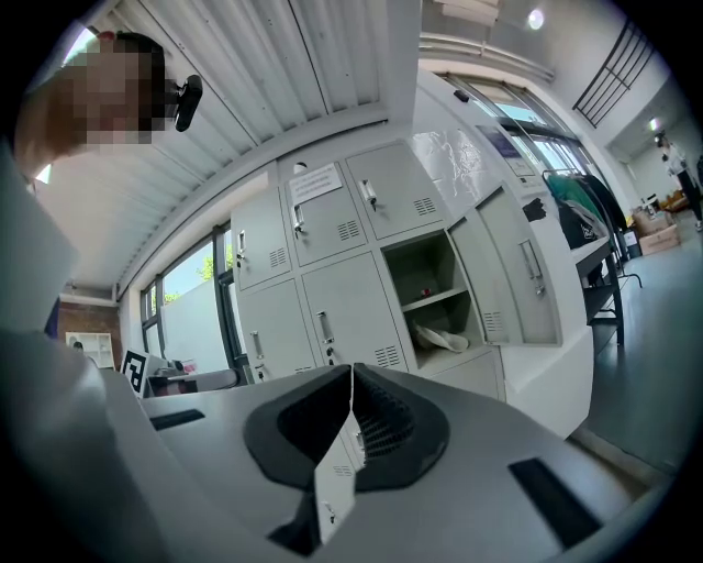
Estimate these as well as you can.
Is the spot at pixel 446,203 less than 27 centimeters from the camera? Write 1 for yes and 0 for no. -> 0
From where this photo was taken, how far away is the spot at pixel 387,349? Answer in a sentence. -> That's 50.0 centimeters.
Need depth of the spot at pixel 216,181 from the camera. Tell me briefly. -> 125.1 centimeters from the camera.
